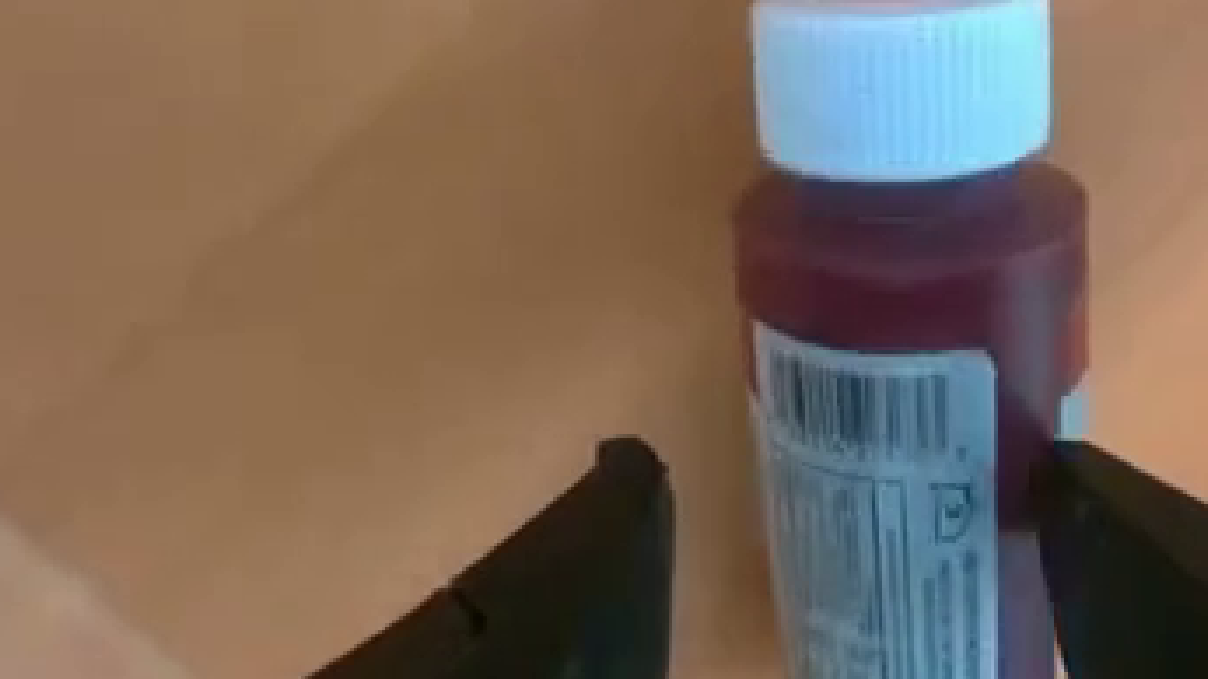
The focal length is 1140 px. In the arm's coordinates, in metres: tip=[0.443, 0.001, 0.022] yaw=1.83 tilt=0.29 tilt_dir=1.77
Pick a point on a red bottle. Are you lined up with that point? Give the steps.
Red bottle: pixel (905, 316)
Where the gripper would land: (859, 479)
Gap right in the image ≈ 0.000 m
Gap up in the image ≈ 0.020 m
Image right, in the arm's axes = (cos(yaw), sin(yaw)) = (cos(1.83), sin(1.83)) = (-0.256, 0.967)
Image up, in the arm's axes = (-sin(yaw), cos(yaw)) = (-0.967, -0.256)
Move = gap right · image right + gap up · image up = 0.000 · (-0.256, 0.967) + 0.020 · (-0.967, -0.256) = (-0.019, -0.005) m
Goal = tip + move = (0.443, 0.001) + (-0.019, -0.005) = (0.424, -0.004) m
Length of the move = √((-0.019)² + (-0.005)²) = 0.01965 m
Lined up (within 0.02 m)? 0.01965 < 0.02, so yes
